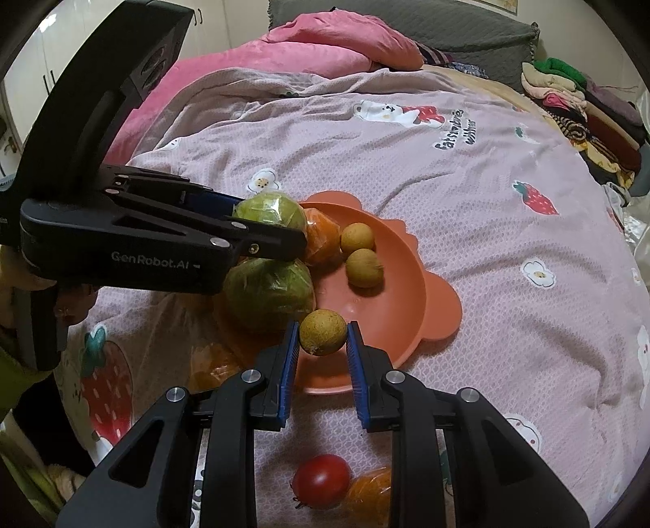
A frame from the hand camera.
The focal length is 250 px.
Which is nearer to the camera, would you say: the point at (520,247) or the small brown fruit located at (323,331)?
The small brown fruit located at (323,331)

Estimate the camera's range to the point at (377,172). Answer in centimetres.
About 23.3 centimetres

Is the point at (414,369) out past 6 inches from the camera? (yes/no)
No

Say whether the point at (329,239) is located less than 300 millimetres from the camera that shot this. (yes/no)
Yes

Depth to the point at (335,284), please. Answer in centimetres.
About 16.9 centimetres

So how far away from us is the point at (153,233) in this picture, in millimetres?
About 63 millimetres

